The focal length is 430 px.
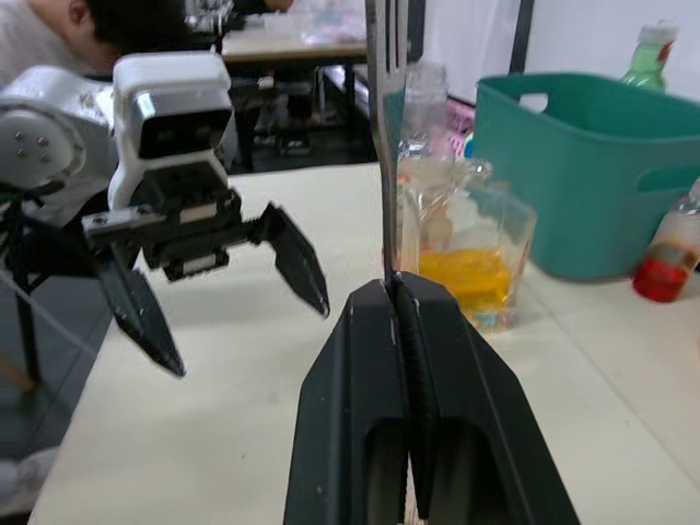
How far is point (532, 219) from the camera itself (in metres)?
0.32

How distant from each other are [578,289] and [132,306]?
40.0 centimetres

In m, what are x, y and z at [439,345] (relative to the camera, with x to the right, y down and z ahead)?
(0.014, 0.014, 0.067)

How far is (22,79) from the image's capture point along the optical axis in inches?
9.27

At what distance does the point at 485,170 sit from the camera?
309 mm

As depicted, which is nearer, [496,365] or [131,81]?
[496,365]

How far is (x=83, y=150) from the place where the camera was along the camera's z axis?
242 millimetres

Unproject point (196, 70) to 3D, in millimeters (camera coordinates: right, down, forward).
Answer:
(-67, -80, 185)

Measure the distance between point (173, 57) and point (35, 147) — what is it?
109mm

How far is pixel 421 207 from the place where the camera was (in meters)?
0.33

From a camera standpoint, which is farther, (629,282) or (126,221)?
(629,282)

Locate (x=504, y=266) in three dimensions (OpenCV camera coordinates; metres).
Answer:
(0.120, 0.007, 0.335)

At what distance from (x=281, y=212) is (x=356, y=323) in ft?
0.60

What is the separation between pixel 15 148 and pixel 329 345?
0.824 ft

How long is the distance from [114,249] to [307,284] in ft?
0.30

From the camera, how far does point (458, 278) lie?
343 millimetres

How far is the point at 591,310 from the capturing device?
39.8 centimetres

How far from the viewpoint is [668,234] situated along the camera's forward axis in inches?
15.41

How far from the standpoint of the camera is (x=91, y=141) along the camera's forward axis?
24.0 cm

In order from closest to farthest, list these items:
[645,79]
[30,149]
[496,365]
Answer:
[496,365]
[30,149]
[645,79]

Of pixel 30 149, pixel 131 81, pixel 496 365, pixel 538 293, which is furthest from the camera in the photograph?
pixel 538 293

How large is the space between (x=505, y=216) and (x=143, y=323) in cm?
25.2

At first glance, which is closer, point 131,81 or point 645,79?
point 131,81
